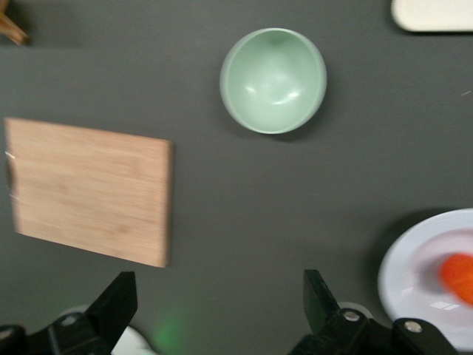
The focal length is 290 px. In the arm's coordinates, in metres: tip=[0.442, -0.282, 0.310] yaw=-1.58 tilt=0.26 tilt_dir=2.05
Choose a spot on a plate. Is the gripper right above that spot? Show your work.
Plate: pixel (412, 292)
Where the gripper would land: (276, 179)
Gap right in the picture ≈ 0.212 m
Gap up in the picture ≈ -0.166 m
Picture right, in the arm's axes = (cos(yaw), sin(yaw)) = (cos(-1.58), sin(-1.58)) = (-0.009, -1.000)
Picture up, in the arm's axes = (-sin(yaw), cos(yaw)) = (1.000, -0.009)
Move = gap right × picture right + gap up × picture up = 0.212 × (-0.009, -1.000) + (-0.166) × (1.000, -0.009) = (-0.168, -0.211) m
Target = tip + move = (0.442, -0.282) + (-0.168, -0.211) = (0.274, -0.493) m
Distance to move = √((-0.168)² + (-0.211)²) = 0.270 m
Lined up (within 0.02 m)? 0.270 ≥ 0.02, so no
